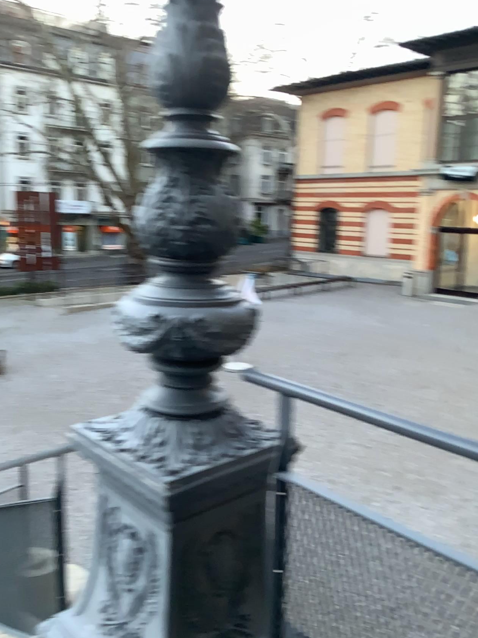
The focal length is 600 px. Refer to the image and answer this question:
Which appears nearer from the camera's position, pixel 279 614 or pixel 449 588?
pixel 449 588

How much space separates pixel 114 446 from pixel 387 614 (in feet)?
2.49

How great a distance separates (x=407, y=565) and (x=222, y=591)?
2.12 feet

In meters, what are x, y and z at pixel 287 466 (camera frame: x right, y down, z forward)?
(0.12, 0.35, 1.44)

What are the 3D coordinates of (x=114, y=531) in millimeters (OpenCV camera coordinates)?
(-342, 584, 1654)

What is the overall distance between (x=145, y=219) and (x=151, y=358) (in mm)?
353

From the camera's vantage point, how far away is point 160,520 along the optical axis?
1.47 metres

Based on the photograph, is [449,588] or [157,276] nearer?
[449,588]

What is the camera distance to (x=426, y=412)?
118cm

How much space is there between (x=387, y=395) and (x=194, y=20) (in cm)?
100

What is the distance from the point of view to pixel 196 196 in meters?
1.48

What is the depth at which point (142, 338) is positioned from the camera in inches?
57.8

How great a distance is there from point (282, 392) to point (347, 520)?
31 cm

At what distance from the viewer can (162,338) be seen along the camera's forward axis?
57.4 inches

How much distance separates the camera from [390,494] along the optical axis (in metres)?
1.24

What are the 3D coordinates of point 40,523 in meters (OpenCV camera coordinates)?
(-0.87, 0.90, 2.65)

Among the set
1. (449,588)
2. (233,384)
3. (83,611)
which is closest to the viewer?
(449,588)

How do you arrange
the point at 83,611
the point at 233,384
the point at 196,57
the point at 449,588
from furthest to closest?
the point at 83,611
the point at 233,384
the point at 196,57
the point at 449,588

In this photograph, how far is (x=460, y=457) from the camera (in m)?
1.10

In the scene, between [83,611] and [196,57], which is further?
[83,611]

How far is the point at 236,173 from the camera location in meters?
1.50

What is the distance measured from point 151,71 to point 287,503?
1.08 metres

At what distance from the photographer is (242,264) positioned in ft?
5.26
